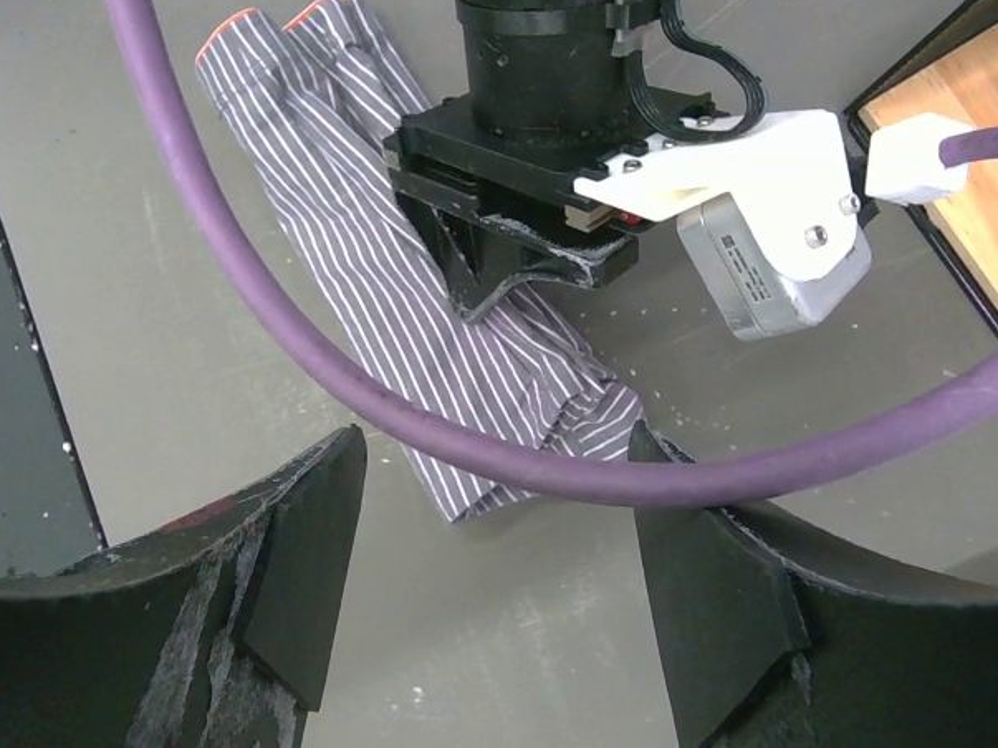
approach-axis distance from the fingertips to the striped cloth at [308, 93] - 0.211 m
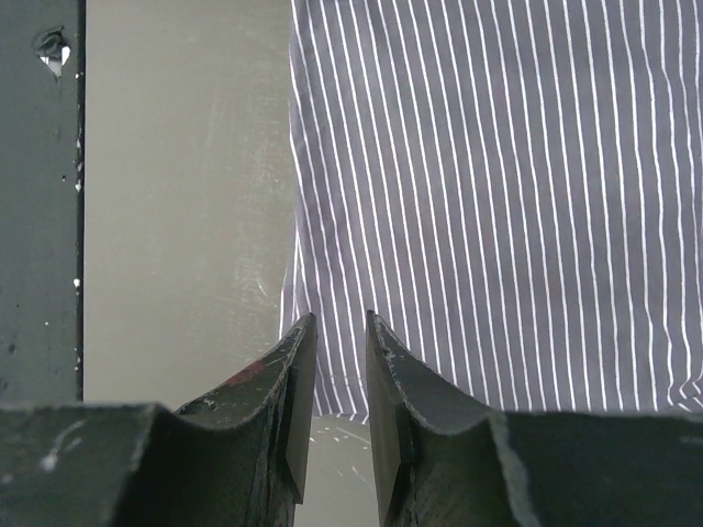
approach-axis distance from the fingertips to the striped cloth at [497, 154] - 0.082 m
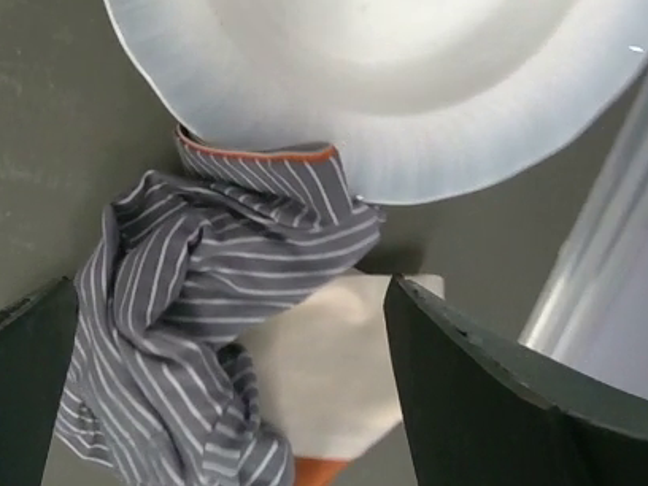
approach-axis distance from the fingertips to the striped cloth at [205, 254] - 0.041 m
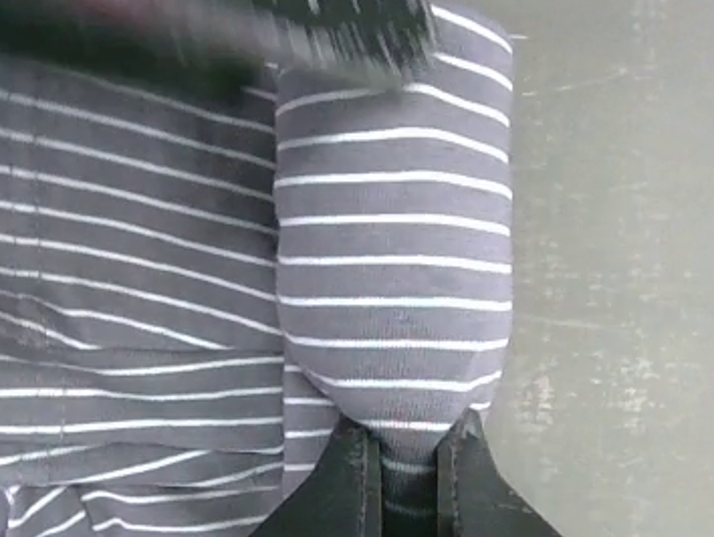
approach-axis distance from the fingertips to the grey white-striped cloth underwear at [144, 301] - 0.022 m
